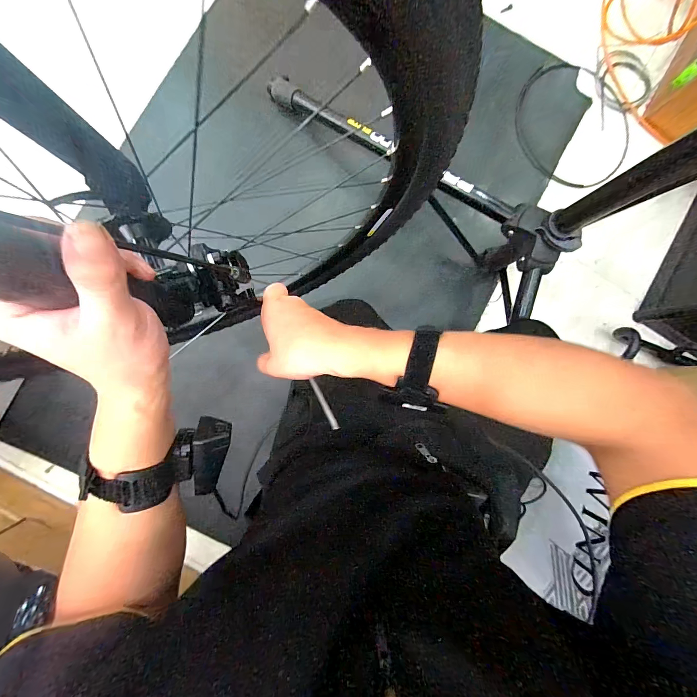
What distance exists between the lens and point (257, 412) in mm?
742

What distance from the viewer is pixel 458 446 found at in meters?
0.398

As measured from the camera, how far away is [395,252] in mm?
835

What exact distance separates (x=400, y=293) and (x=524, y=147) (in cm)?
56.6

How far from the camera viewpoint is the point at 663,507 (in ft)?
0.684

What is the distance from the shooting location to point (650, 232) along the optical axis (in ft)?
2.959

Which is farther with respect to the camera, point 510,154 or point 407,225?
point 510,154

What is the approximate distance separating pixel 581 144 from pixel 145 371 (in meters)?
1.205

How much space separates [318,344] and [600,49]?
4.253ft

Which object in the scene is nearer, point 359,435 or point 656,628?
point 656,628

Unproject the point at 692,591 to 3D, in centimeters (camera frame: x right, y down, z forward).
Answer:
(21.6, 15.2, 19.3)

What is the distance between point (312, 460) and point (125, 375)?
31.6 cm

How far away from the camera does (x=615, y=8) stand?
0.885 m

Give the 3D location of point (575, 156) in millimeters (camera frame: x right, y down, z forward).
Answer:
(643, -544, 873)

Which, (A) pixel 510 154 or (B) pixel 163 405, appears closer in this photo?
(B) pixel 163 405

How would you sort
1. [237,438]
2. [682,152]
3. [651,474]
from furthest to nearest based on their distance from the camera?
[237,438], [682,152], [651,474]

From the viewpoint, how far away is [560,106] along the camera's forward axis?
2.931ft

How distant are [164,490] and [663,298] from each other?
1187 mm

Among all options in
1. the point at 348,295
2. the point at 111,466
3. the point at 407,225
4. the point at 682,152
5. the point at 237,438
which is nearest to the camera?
the point at 111,466

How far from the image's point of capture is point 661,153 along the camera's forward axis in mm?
403

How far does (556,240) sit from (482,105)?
0.565 m

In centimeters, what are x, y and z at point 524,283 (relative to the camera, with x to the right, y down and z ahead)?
(36.9, -13.7, 64.6)

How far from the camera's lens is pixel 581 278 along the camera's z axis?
0.873 meters
